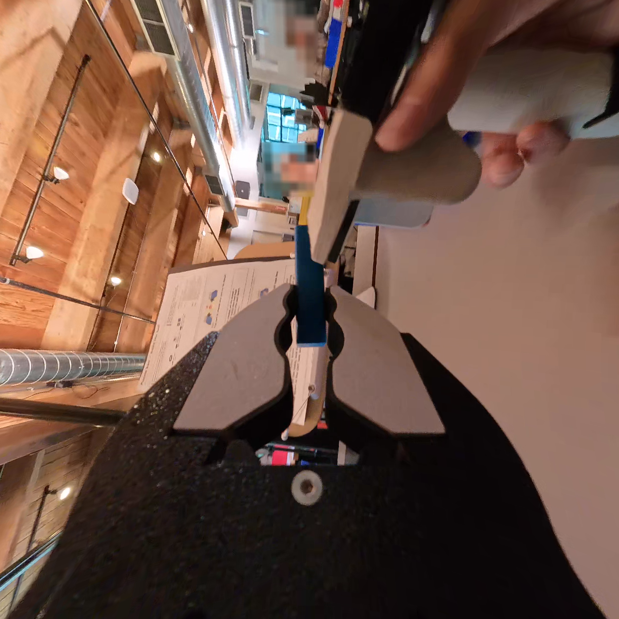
- Could you figure out which of pixel column 569, row 358 and pixel column 148, row 339 is farther away?
- pixel column 148, row 339
- Checking: how far is pixel column 341, row 109 from my camera right now?
- 9.3 cm
- Relative to the camera, is pixel column 98, row 30 nearer than pixel column 553, row 285?
- no
- Which is farther away in this picture, pixel column 560, row 448 or pixel column 499, row 317?
- pixel column 499, row 317
- Could you work out the distance between pixel column 341, row 109 and pixel column 560, row 448?
- 19.8 cm
- Please compute the straight-line distance between pixel column 553, row 285 and pixel column 98, row 30.
- 495.9 cm
- Based on this photo, what's the distance between pixel column 569, row 358 and pixel column 499, row 317?
- 5.6 cm
